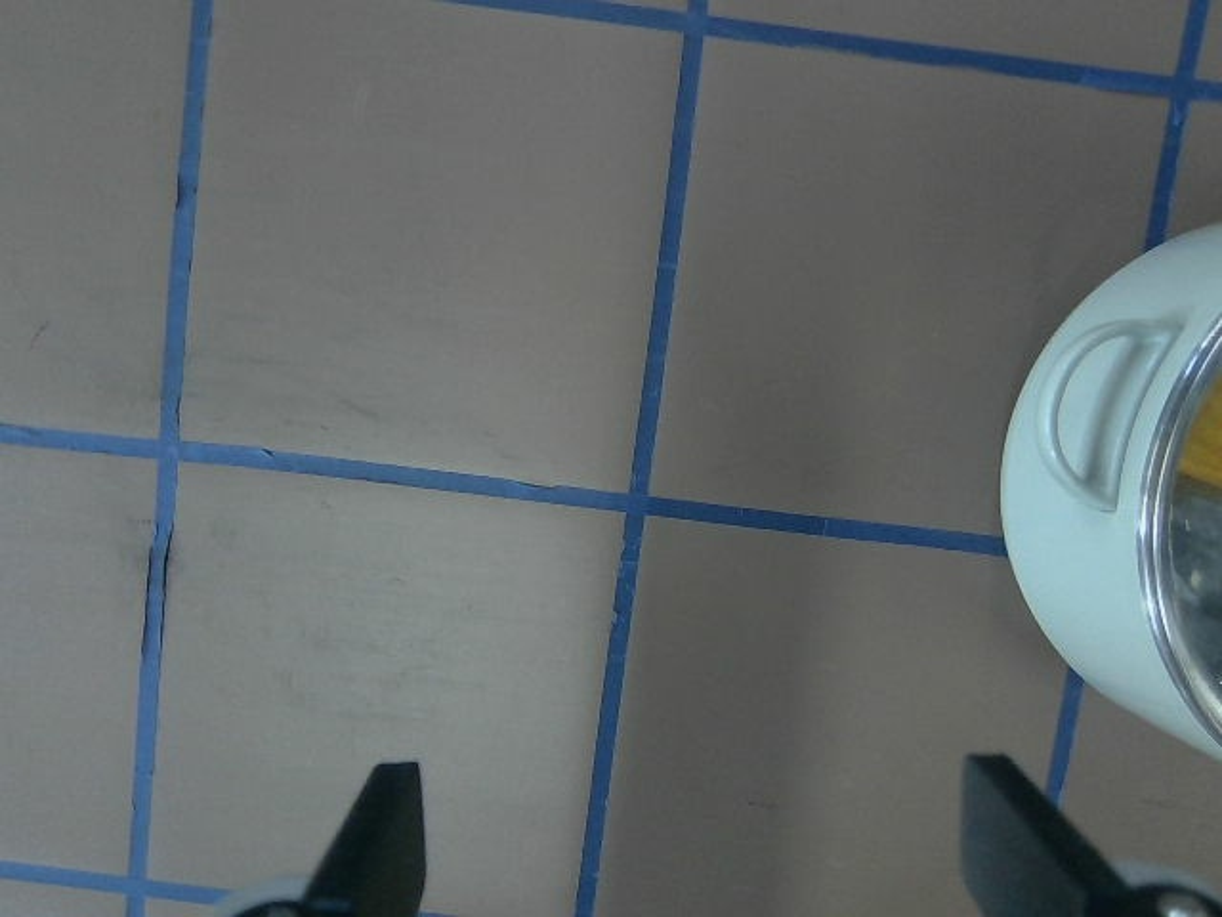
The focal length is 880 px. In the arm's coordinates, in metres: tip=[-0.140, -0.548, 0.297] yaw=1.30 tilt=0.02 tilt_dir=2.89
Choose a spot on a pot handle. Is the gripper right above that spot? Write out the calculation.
Pot handle: pixel (1152, 339)
Going straight down, the gripper lands at: (640, 525)
Offset right in the image ≈ 0.196 m
Offset up in the image ≈ 0.088 m
Image right, in the arm's axes = (cos(yaw), sin(yaw)) = (cos(1.30), sin(1.30)) = (0.267, 0.964)
Image up, in the arm's axes = (-sin(yaw), cos(yaw)) = (-0.964, 0.267)
Move = offset right × image right + offset up × image up = 0.196 × (0.267, 0.964) + 0.088 × (-0.964, 0.267) = (-0.032, 0.212) m
Target = tip + move = (-0.140, -0.548) + (-0.032, 0.212) = (-0.172, -0.336) m
Length of the move = √((-0.032)² + 0.212²) = 0.214 m
Lined up (within 0.02 m)? 0.214 ≥ 0.02, so no
